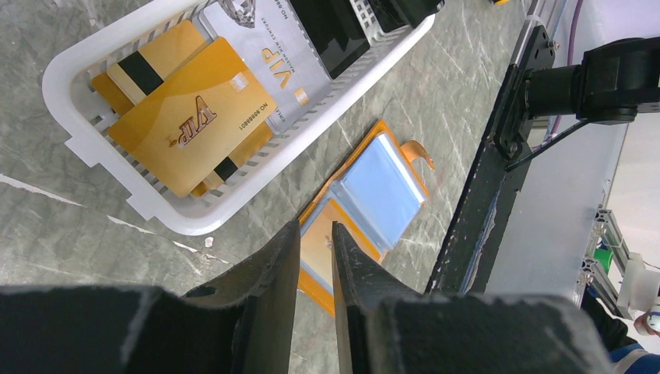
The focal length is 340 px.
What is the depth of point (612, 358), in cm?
90.8
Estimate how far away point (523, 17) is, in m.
0.461
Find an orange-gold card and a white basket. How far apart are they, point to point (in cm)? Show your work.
Orange-gold card: at (182, 130), depth: about 19.2 cm
White basket: at (193, 216), depth: about 18.6 cm
Gap in the image plane: about 4.9 cm
Depth gap = 19.2 - 18.6 = 0.6 cm
Distance = sqrt(gap in the image plane^2 + depth gap^2) = sqrt(4.9^2 + 0.6^2) = 4.9 cm
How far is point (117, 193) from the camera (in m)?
0.194
